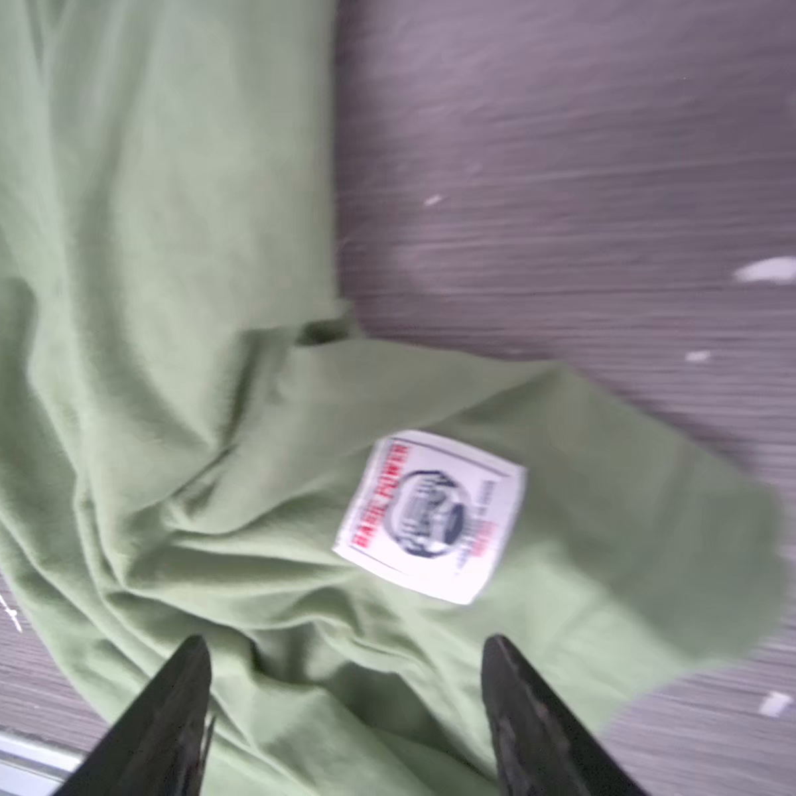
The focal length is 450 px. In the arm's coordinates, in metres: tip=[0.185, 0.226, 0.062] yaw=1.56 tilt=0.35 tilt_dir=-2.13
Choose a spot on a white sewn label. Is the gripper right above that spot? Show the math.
White sewn label: pixel (432, 512)
Where the gripper would land: (385, 559)
Gap right in the picture ≈ 0.012 m
Gap up in the picture ≈ 0.013 m
Picture right, in the arm's axes = (cos(yaw), sin(yaw)) = (cos(1.56), sin(1.56)) = (0.011, 1.000)
Picture up, in the arm's axes = (-sin(yaw), cos(yaw)) = (-1.000, 0.011)
Move = gap right × picture right + gap up × picture up = 0.012 × (0.011, 1.000) + 0.013 × (-1.000, 0.011) = (-0.013, 0.012) m
Goal = tip + move = (0.185, 0.226) + (-0.013, 0.012) = (0.172, 0.238) m
Distance to move = √((-0.013)² + 0.012²) = 0.018 m
Lined up (within 0.02 m)? 0.018 < 0.02, so yes
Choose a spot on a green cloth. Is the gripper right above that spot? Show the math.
Green cloth: pixel (64, 175)
Where the gripper would land: (385, 559)
Gap right in the picture ≈ -0.079 m
Gap up in the picture ≈ 0.093 m
Picture right, in the arm's axes = (cos(yaw), sin(yaw)) = (cos(1.56), sin(1.56)) = (0.011, 1.000)
Picture up, in the arm's axes = (-sin(yaw), cos(yaw)) = (-1.000, 0.011)
Move = gap right × picture right + gap up × picture up = -0.079 × (0.011, 1.000) + 0.093 × (-1.000, 0.011) = (-0.094, -0.078) m
Goal = tip + move = (0.185, 0.226) + (-0.094, -0.078) = (0.091, 0.148) m
Distance to move = √((-0.094)² + (-0.078)²) = 0.122 m
Lined up (within 0.02 m)? 0.122 ≥ 0.02, so no
